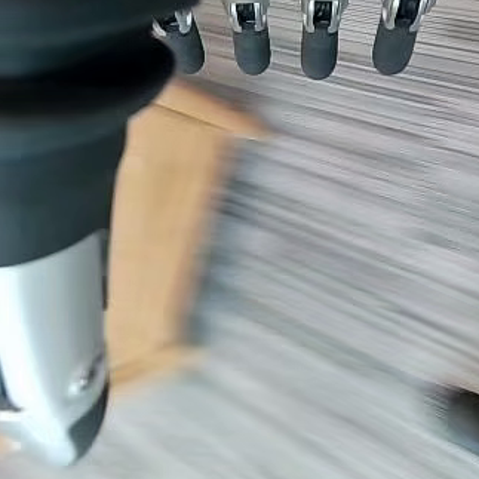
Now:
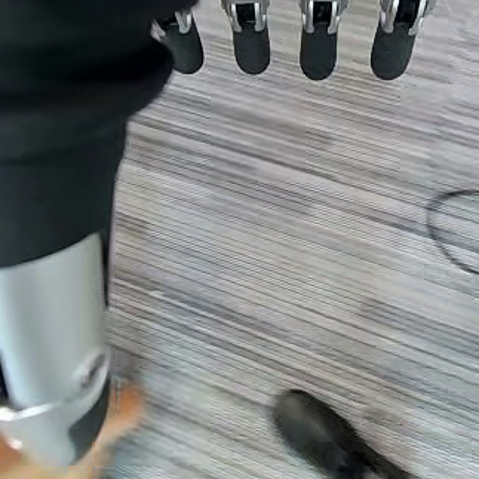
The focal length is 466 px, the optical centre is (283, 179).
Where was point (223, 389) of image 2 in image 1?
[348, 126]
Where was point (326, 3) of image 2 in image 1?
on the gripper
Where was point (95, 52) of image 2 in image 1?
on the gripper
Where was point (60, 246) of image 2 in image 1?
on the gripper
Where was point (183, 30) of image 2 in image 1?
on the gripper
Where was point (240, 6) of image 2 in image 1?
on the gripper
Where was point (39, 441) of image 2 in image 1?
on the gripper
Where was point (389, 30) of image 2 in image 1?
on the gripper
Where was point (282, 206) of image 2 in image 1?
out of view
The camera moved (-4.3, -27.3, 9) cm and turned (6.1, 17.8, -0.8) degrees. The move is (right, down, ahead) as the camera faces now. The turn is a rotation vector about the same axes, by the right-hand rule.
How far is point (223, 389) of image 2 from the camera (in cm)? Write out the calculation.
In image 1: (348, 126)
Lens distortion: small
Without the rotation = (348, 126) rotated by (-6.1, -17.8, 0.8) degrees = (202, 176)
Disparity in y = 176 − 389 = -213 px
Pixels from centre = 176 − 179 = -3 px
Depth = (focal length × move down − pixels from centre × move ahead) / disparity = (466 × (-27.3) − (-3) × 9) / (-213) = (-12721.8 − (-27)) / (-213) = -12694.8 / (-213) = 59.6 cm
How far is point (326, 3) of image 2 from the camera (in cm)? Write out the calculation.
In image 1: it moves with the camera, so can't triangulate
Estimated depth ≈ 14.8 cm
